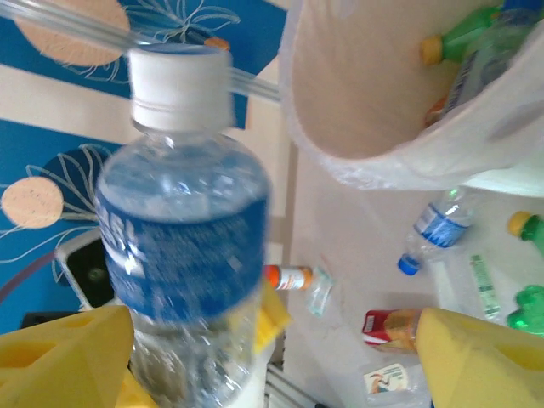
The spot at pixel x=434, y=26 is 6in above the tabletop.
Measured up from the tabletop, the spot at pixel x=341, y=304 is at 0in.
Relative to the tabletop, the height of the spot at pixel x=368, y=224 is 0in.
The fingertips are 16in off the tabletop.
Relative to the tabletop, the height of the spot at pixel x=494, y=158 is 10in.
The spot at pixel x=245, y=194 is 16in above the tabletop.
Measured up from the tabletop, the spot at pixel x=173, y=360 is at 16in.
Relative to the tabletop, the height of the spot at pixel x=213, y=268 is 16in.
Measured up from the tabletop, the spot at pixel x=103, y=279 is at 17in.
